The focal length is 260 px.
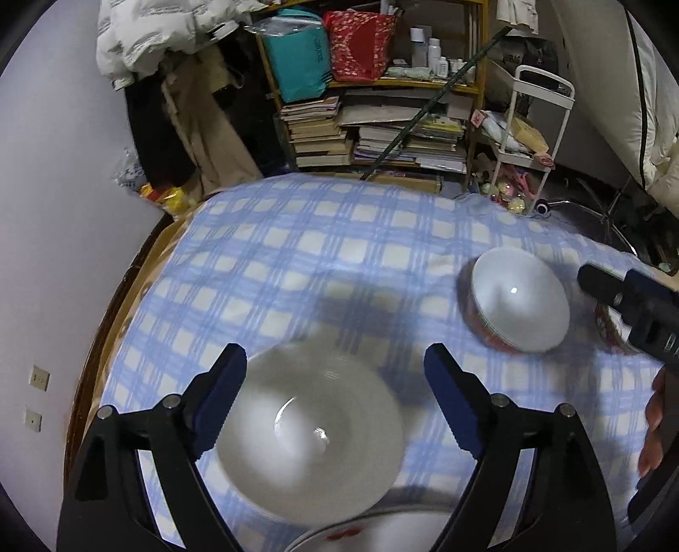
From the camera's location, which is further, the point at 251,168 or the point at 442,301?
the point at 251,168

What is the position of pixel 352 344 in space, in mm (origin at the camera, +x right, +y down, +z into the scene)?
(16, 63, 239)

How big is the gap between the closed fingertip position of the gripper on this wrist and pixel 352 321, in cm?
12.3

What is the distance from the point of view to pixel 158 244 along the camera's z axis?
1.395 feet

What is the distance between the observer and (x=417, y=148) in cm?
85.1

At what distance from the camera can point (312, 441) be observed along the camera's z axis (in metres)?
0.168

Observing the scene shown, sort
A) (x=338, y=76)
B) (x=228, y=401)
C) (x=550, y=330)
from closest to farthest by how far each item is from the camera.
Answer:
(x=228, y=401) → (x=550, y=330) → (x=338, y=76)

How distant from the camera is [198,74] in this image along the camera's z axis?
1.893ft

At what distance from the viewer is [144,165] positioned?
682 mm

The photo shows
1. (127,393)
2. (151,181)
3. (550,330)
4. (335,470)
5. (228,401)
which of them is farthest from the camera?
(151,181)

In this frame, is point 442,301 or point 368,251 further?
point 368,251

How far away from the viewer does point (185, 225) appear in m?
0.405

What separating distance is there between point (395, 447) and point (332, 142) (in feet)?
3.049

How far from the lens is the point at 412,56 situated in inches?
23.82

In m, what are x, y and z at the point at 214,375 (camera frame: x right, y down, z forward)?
(-0.043, 0.035, 0.081)

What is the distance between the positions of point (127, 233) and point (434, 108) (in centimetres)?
129.3

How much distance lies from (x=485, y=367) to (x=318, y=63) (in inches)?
33.05

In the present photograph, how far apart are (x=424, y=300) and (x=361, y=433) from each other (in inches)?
5.64

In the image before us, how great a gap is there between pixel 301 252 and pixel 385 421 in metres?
0.210

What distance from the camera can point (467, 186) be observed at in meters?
0.887

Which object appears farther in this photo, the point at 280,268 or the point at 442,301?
the point at 280,268

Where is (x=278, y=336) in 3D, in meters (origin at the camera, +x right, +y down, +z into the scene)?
(-0.057, 0.060, 0.251)

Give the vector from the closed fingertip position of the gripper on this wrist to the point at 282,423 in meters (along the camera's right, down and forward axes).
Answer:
(-0.041, 0.077, 0.044)

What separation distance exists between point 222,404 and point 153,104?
92.2 cm

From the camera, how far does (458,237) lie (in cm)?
28.3

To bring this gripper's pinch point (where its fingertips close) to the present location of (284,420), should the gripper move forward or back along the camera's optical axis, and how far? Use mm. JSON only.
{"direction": "forward", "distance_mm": 45}

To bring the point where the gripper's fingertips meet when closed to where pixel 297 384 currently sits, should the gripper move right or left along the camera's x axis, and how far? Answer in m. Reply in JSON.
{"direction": "left", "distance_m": 0.028}
